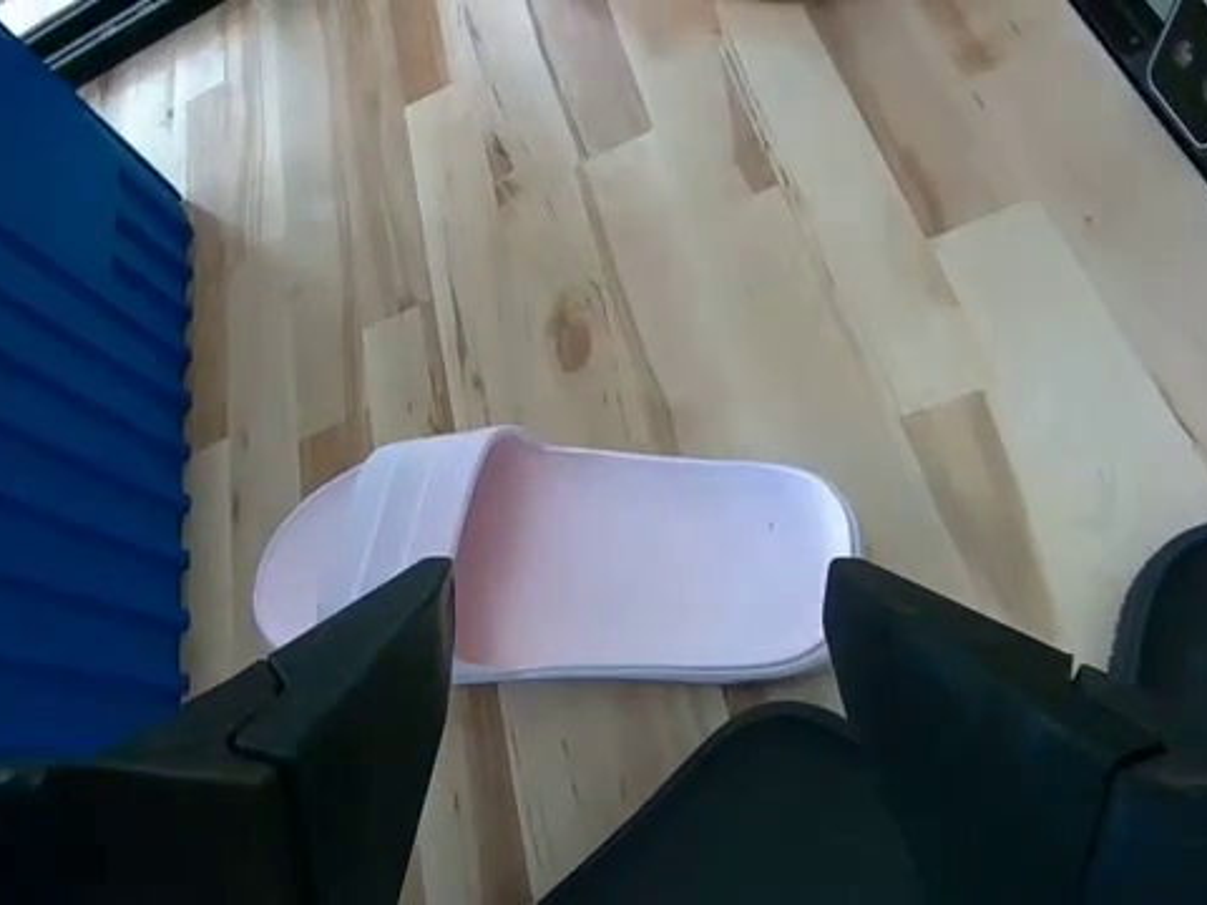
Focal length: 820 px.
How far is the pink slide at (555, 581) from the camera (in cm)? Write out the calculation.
Real span ~ 8.7 cm
Opposite edges: (542, 678), (574, 449)
Span in pixels = sqrt((574 - 542)**2 + (678 - 449)**2) = 231 px
Depth = focal length * real span / span in pixels = 820 * 8.7 / 231 = 30.9 cm
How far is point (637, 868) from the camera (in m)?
0.27
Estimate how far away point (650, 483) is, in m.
0.30
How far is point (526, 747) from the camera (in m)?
0.31
